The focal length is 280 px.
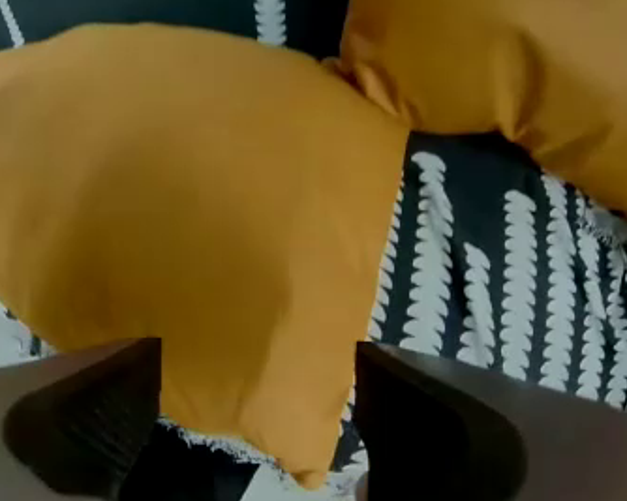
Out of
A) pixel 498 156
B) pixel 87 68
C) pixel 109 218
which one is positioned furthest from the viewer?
pixel 498 156

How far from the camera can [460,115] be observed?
0.250m

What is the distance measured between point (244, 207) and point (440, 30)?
215mm

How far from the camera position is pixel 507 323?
293mm

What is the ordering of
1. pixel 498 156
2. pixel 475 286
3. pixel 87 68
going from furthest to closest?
pixel 498 156 → pixel 475 286 → pixel 87 68

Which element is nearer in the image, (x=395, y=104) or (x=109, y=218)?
(x=109, y=218)

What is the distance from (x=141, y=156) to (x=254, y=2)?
1.053ft

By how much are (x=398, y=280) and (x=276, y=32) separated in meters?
0.385

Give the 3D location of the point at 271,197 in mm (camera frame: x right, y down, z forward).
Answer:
(-30, -37, 197)

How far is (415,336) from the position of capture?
289 millimetres

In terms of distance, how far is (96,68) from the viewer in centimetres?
19.5

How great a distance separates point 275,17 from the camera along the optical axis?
0.330 metres

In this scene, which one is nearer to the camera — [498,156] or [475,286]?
[475,286]

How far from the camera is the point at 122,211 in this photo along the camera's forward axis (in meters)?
0.170

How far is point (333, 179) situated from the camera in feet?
0.734

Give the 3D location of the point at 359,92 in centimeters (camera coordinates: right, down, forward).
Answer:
(5.1, -15.5, 26.0)

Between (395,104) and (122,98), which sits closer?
(122,98)

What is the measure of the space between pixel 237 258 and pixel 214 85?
0.158 metres

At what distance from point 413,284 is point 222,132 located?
0.797ft

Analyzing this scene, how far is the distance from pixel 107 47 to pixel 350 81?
267 mm

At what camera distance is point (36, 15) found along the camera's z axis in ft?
0.941

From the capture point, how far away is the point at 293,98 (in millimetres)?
229

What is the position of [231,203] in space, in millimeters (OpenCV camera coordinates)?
(-56, -32, 187)
